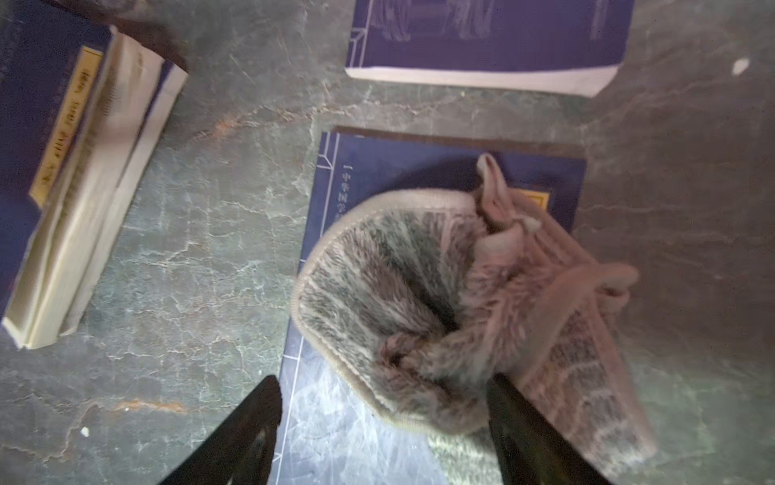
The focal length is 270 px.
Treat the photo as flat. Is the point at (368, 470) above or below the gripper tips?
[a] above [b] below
b
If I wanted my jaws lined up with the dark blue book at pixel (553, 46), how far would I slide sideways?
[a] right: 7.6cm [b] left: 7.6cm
a
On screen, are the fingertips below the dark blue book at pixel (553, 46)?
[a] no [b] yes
b
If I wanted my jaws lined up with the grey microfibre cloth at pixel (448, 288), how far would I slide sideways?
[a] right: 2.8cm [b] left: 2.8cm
a
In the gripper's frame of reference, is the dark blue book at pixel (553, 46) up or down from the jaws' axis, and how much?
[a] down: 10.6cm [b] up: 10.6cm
b
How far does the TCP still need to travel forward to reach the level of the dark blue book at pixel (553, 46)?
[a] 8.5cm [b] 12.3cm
a
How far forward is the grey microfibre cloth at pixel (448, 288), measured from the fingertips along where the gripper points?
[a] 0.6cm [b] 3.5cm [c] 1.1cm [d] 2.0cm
b
